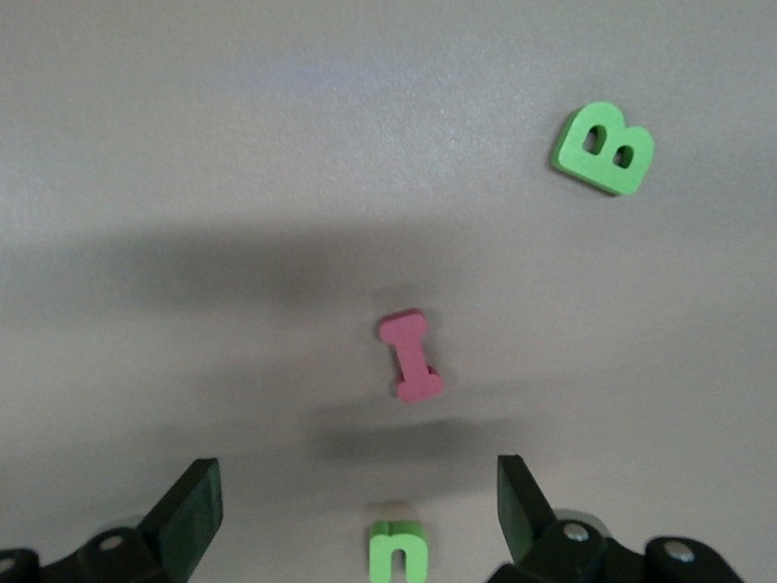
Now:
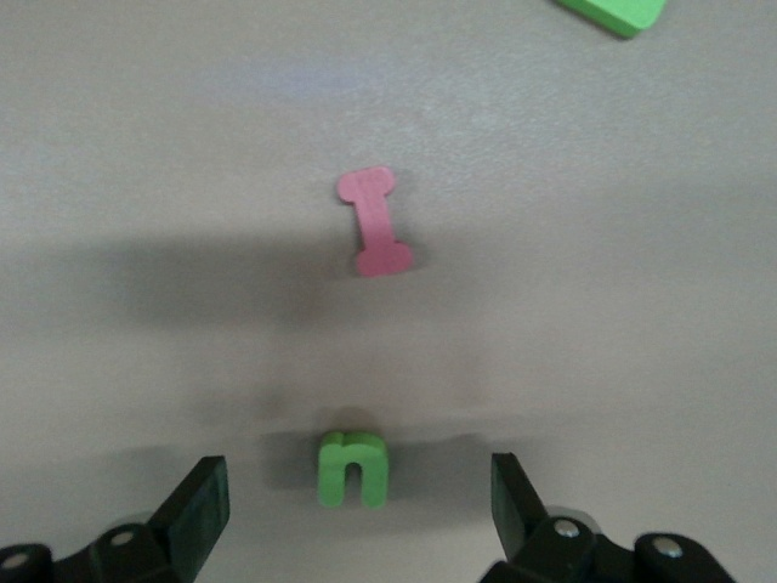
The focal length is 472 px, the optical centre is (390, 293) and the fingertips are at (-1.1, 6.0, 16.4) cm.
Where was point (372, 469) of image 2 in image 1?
[414, 554]
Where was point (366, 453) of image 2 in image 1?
[408, 541]
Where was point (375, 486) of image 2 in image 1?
[417, 568]
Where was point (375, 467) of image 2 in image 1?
[417, 552]
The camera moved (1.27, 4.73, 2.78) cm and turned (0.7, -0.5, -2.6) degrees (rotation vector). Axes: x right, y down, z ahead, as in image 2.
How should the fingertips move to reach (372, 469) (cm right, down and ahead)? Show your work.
In image 1: (414, 554)
Lens distortion: small
Corrected for the turn = (414, 554) rotated by (-0.7, 0.5, 2.6) degrees = (406, 563)
Shift in y = 563 - 469 = 94 px
Pixels from centre = 563 - 293 = 270 px
Depth = (focal length × move down - pixels from centre × move ahead) / shift = (472 × 4.73 - 270 × 2.78) / 94 = (2232.56 - 750.6) / 94 = 1481.96 / 94 = 15.8 cm
Right of the camera = (x - centre x) × depth / focal length = (372 - 390) × 15.8 / 472 = -0.6 cm
Down from the camera = (y - centre y) × depth / focal length = (469 - 293) × 15.8 / 472 = 5.9 cm
Offset = (right, down, depth) - fingertips = (-0.6, 5.9, 15.8) - (-1.1, 6.0, 16.4) = (0.5, -0.1, -0.6) cm
Between the fingers? yes
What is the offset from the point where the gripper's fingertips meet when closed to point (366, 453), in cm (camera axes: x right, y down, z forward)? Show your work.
In image 1: (408, 541)
Lens distortion: small
Corrected for the turn = (408, 541) rotated by (-0.7, 0.5, 2.6) degrees = (401, 549)
Shift in y = 549 - 453 = 96 px
Pixels from centre = 549 - 293 = 256 px
Depth = (focal length × move down - pixels from centre × move ahead) / shift = (472 × 4.73 - 256 × 2.78) / 96 = (2232.56 - 711.68) / 96 = 1520.88 / 96 = 15.8 cm
Right of the camera = (x - centre x) × depth / focal length = (366 - 390) × 15.8 / 472 = -0.8 cm
Down from the camera = (y - centre y) × depth / focal length = (453 - 293) × 15.8 / 472 = 5.4 cm
Offset = (right, down, depth) - fingertips = (-0.8, 5.4, 15.8) - (-1.1, 6.0, 16.4) = (0.3, -0.6, -0.6) cm
Between the fingers? yes
